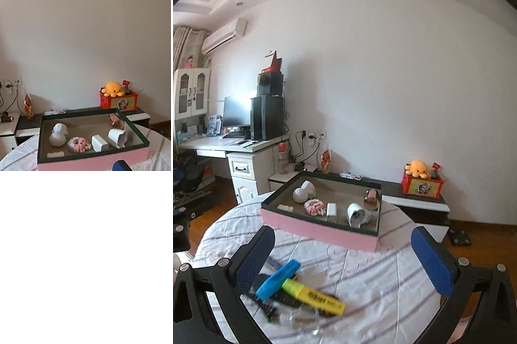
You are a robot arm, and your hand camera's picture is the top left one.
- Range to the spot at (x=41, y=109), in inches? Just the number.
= 55.4
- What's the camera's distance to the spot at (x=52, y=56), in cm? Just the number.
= 134.6
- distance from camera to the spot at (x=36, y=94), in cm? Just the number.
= 136.8
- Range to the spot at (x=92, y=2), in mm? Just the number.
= 1355
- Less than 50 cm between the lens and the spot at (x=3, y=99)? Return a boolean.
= False
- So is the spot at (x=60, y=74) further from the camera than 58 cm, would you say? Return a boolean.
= True
